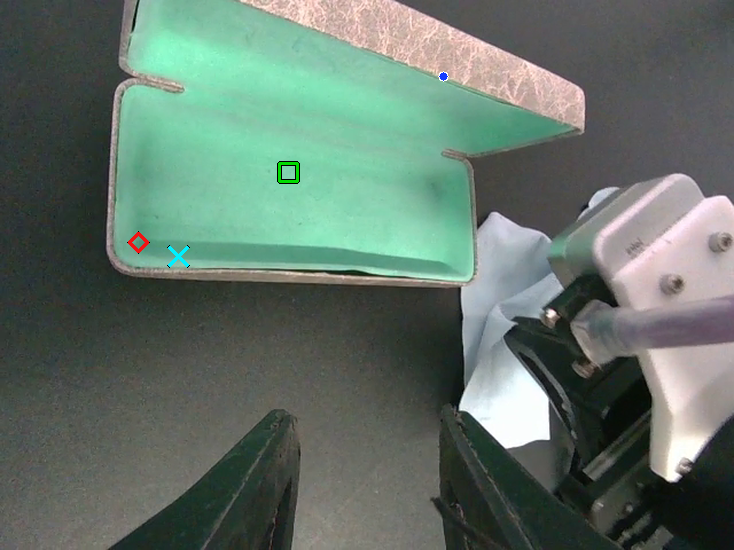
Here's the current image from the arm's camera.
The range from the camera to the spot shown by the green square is 19.2 cm.
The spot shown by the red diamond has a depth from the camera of 15.6 cm.
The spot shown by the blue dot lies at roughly 13.7 cm from the camera.
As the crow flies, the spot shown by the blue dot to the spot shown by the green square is 8.1 cm.
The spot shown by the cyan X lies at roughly 16.1 cm from the camera.
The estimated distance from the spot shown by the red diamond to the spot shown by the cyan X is 1.4 cm.
